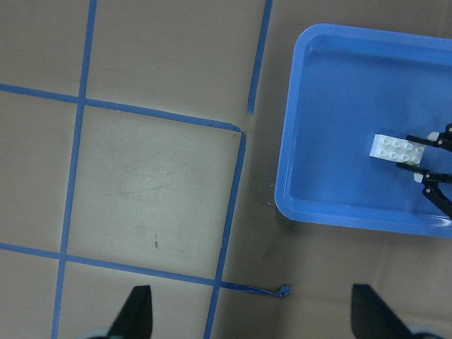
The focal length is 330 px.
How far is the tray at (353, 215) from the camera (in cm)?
44.3
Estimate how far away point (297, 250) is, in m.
0.498
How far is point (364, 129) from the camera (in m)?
0.472
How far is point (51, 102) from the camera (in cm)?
47.4
